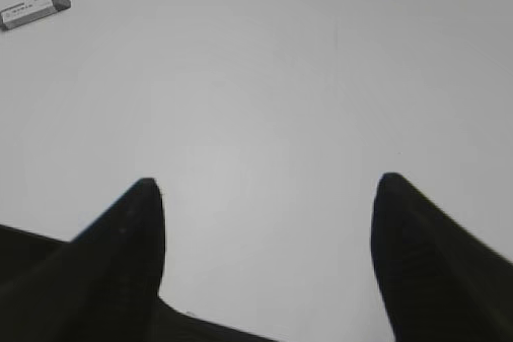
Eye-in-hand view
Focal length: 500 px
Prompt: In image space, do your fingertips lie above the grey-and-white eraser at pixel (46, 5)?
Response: No.

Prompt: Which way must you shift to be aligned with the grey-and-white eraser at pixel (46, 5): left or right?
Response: Left.

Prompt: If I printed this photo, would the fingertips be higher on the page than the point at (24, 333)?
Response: Yes.

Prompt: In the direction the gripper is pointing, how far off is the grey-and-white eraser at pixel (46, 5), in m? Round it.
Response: Around 0.35 m.

